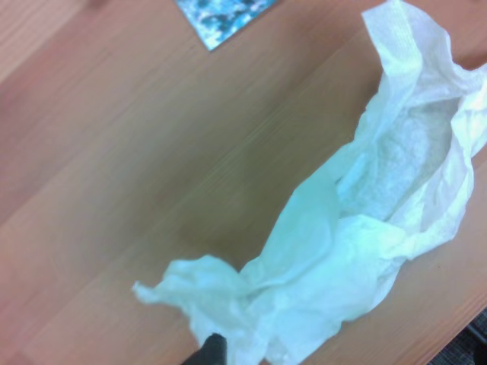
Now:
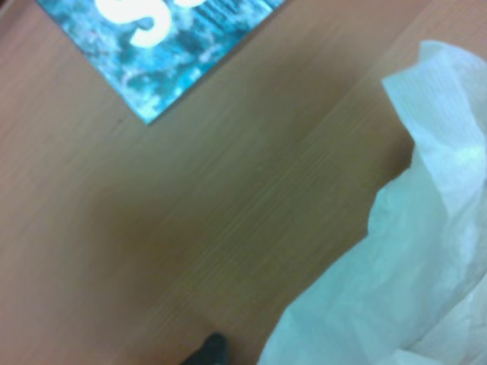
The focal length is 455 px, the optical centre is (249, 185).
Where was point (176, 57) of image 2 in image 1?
[235, 6]
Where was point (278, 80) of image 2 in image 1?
[299, 29]
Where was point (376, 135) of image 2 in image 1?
[362, 73]
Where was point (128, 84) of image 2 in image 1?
[202, 22]
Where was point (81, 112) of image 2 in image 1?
[168, 38]
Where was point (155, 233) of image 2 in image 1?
[209, 126]
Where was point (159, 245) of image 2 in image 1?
[211, 135]
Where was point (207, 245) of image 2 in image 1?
[243, 138]
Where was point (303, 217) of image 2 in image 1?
[309, 125]
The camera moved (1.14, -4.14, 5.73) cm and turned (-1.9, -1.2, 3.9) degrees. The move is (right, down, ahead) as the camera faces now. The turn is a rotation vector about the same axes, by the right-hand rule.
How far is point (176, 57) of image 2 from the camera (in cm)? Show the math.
In image 1: (235, 6)
Lens distortion: small
With the camera's turn undone = (235, 6) rotated by (1.9, 1.2, -3.9) degrees = (232, -10)
Shift in y = -10 - 57 = -67 px
Pixels from centre = -10 - 185 = -195 px
Depth = (focal length * move down - pixels from centre * move ahead) / shift = (455 * (-4.14) - (-195) * 5.73) / (-67) = (-1883.7 - (-1117.35)) / (-67) = -766.35 / (-67) = 11.4 cm
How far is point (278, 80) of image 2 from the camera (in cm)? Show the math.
In image 1: (299, 29)
Lens distortion: small
With the camera's turn undone = (299, 29) rotated by (1.9, 1.2, -3.9) degrees = (298, 8)
Shift in y = 8 - 80 = -72 px
Pixels from centre = 8 - 185 = -177 px
Depth = (focal length * move down - pixels from centre * move ahead) / shift = (455 * (-4.14) - (-177) * 5.73) / (-72) = (-1883.7 - (-1014.21)) / (-72) = -869.49 / (-72) = 12.1 cm
